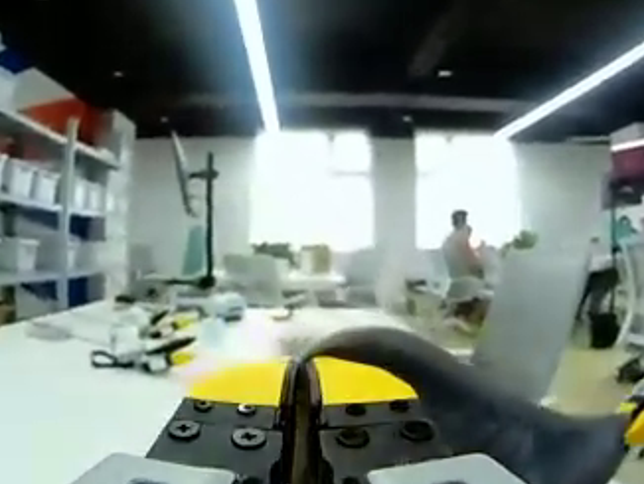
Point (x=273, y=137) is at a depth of 579 cm.
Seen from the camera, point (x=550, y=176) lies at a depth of 597 cm.
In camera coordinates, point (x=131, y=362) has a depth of 83 cm.
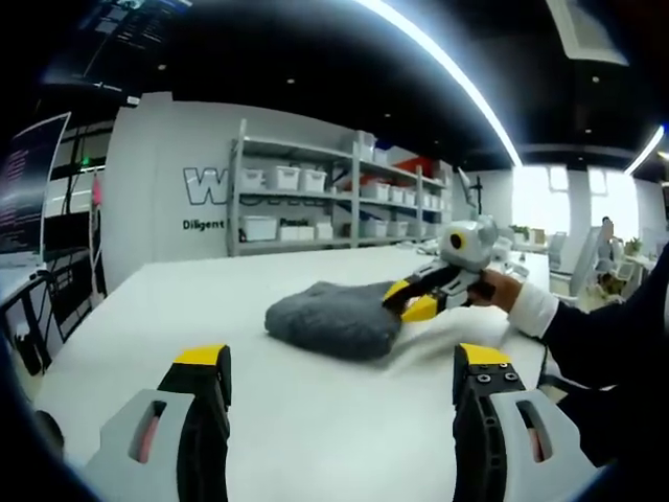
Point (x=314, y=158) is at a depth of 281 cm.
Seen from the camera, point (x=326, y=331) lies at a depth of 27 cm.
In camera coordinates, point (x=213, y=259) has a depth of 95 cm.
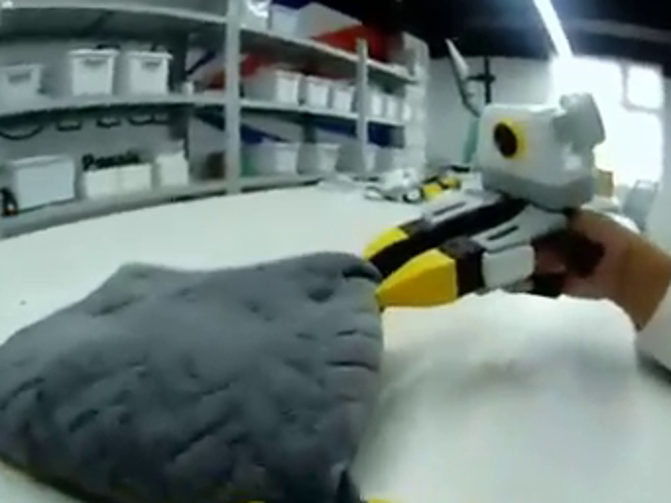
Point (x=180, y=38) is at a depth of 262 cm.
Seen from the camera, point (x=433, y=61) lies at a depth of 564 cm.
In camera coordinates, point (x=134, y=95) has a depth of 193 cm.
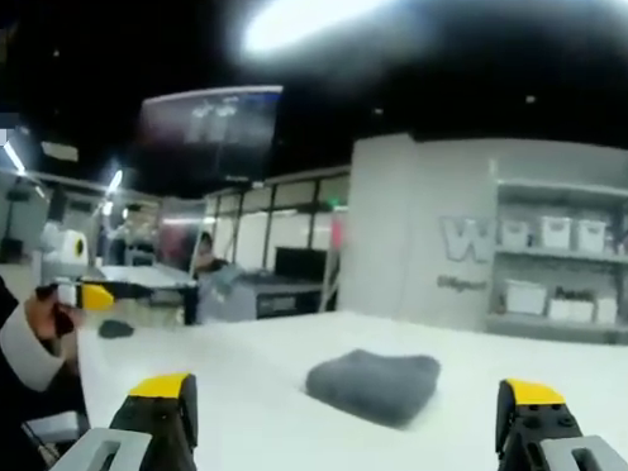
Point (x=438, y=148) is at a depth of 282 cm.
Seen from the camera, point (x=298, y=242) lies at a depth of 446 cm.
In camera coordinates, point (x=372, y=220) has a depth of 302 cm.
